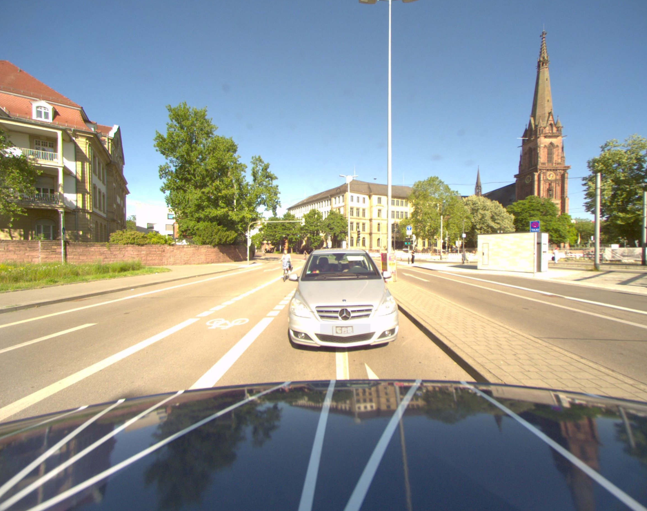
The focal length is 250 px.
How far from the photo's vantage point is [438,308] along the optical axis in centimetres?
640

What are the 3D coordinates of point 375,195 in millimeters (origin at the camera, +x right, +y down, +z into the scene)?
(16756, -18946, 78917)

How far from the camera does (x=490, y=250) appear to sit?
18.8 metres

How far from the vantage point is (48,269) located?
539 inches

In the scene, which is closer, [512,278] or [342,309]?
[342,309]

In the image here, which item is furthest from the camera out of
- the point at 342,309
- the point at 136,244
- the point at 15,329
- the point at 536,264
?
the point at 136,244

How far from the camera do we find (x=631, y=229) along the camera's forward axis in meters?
40.9

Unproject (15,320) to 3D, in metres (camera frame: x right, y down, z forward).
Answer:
(-8.30, 1.76, 7.23)

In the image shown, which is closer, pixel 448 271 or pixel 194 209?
pixel 448 271

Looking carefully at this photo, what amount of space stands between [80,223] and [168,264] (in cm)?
1377

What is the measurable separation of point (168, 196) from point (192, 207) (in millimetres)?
5493

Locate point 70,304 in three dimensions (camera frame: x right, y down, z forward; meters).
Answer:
(-8.89, 1.70, 9.34)

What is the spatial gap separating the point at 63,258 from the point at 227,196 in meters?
16.1

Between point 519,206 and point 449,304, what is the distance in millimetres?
92253

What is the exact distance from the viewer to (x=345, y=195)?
76.3m

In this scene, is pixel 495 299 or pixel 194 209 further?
pixel 194 209

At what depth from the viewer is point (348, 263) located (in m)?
5.30

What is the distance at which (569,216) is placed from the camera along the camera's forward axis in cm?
7532

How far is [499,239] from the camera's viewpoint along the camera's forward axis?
1825 centimetres

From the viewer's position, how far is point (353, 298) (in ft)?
13.0

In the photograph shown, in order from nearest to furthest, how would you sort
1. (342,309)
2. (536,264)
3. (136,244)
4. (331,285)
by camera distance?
(342,309) < (331,285) < (536,264) < (136,244)

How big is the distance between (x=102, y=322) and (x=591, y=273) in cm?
2630

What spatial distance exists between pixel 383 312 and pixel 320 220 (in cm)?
7650
